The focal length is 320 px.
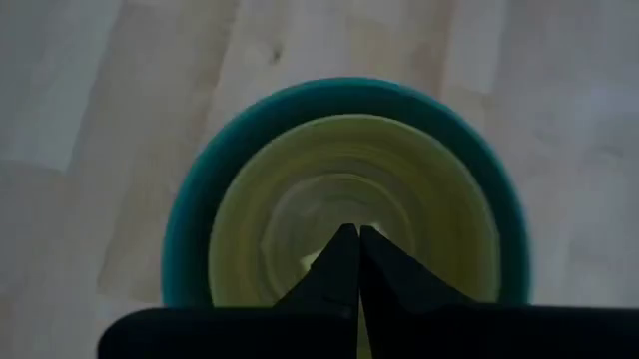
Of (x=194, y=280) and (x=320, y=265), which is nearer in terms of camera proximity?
(x=320, y=265)

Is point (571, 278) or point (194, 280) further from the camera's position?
point (571, 278)

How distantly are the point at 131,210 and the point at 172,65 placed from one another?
113mm

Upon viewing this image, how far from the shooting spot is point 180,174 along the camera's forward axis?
9.41 inches

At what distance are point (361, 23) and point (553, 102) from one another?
175 millimetres

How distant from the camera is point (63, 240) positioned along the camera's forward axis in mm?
227

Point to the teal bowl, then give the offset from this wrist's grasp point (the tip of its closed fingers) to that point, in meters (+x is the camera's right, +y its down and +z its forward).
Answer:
(185, 234), offset (-0.063, 0.002, 0.015)

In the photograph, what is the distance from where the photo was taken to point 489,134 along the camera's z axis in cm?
26.3

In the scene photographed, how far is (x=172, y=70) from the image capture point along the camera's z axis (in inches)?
9.69

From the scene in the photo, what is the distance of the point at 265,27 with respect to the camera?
25.6 centimetres

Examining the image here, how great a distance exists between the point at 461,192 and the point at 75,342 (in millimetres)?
266

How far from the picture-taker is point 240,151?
0.134 m

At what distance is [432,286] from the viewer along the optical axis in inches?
2.48

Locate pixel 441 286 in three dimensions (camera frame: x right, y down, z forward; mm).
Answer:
(23, 21, 63)

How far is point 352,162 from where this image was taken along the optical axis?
151mm

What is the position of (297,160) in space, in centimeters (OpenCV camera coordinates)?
(-1.1, -0.9, 14.5)

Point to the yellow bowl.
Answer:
(291, 179)

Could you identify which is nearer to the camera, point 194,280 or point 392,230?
point 194,280

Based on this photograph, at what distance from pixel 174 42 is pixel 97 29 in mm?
58
